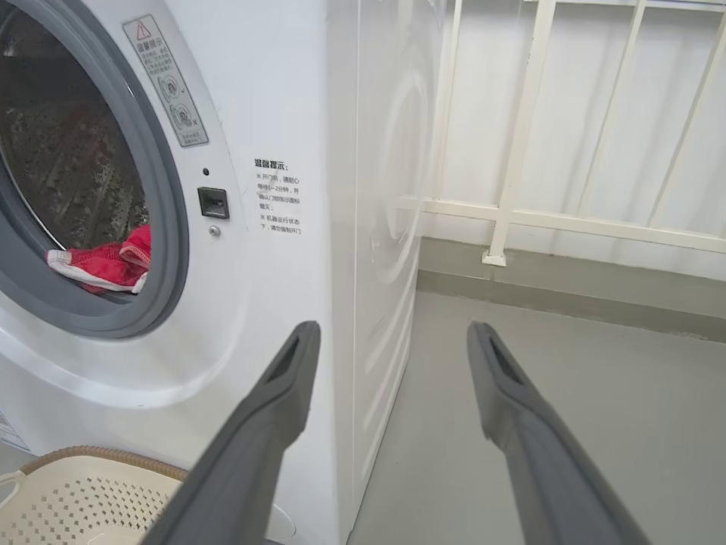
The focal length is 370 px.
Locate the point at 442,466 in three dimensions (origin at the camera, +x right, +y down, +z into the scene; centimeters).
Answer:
(13.2, 32.8, 59.7)

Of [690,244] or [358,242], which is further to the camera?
[690,244]

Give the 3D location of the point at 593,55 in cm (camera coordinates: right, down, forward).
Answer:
(63.1, -59.6, 101.5)

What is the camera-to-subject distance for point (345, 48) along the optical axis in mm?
225

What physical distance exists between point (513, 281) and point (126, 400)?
3.204ft

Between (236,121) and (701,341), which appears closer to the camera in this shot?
(236,121)

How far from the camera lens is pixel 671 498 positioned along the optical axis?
54.2 centimetres

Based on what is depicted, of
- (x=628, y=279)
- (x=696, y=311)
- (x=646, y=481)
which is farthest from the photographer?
(x=628, y=279)

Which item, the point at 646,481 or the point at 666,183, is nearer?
the point at 646,481

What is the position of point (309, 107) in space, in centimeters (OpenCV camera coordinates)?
(-3.0, -9.3, 21.8)

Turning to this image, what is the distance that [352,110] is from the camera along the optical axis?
0.250m

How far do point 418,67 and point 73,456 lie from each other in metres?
0.628

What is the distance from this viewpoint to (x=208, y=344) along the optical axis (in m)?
0.352

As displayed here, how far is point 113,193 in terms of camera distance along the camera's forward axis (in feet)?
2.239

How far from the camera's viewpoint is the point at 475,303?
1.098 meters

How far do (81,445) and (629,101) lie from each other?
1.414 meters

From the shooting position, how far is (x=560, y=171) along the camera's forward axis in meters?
1.141

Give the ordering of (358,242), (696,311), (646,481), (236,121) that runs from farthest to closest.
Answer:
(696,311)
(646,481)
(358,242)
(236,121)

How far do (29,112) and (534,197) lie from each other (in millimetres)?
1206

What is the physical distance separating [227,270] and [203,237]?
1.23 inches

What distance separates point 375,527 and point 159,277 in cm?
44.8

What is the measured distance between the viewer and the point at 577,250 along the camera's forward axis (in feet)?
4.021

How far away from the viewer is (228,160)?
26.6cm
